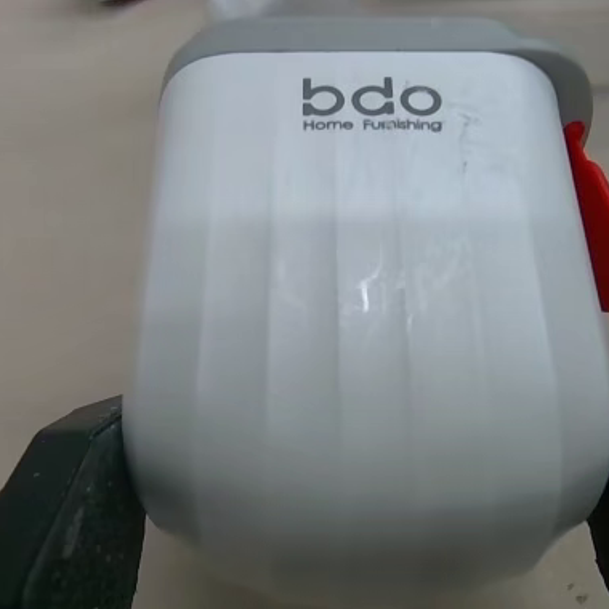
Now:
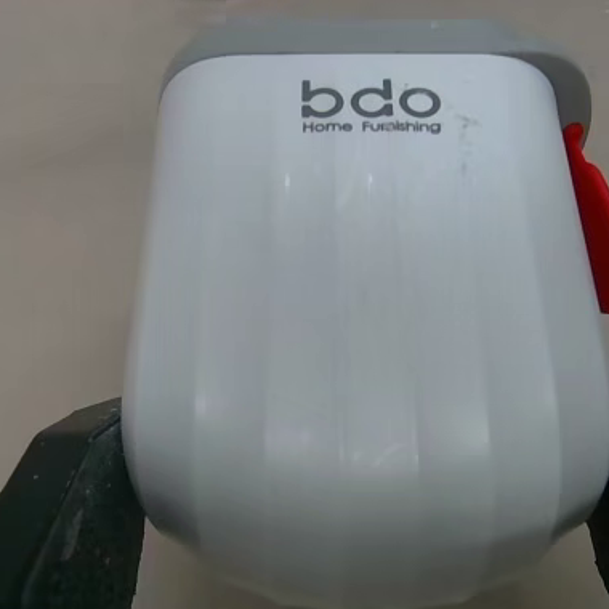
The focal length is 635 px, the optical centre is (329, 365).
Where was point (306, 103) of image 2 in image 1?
moved
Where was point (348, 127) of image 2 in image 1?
moved
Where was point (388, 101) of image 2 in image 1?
moved
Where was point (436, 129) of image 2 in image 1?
moved
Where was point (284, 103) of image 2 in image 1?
moved
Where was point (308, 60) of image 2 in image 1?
moved
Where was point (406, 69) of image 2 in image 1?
moved
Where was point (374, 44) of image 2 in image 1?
moved
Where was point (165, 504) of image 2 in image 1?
on the gripper
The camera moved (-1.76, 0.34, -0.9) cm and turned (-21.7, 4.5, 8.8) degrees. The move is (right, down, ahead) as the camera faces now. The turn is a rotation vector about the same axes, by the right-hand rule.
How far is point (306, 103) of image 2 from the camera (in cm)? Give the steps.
In image 1: it moved, so can't triangulate
Depth by eye: about 8.8 cm
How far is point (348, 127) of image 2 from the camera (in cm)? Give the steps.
In image 1: it moved, so can't triangulate
Depth by eye: about 8.6 cm
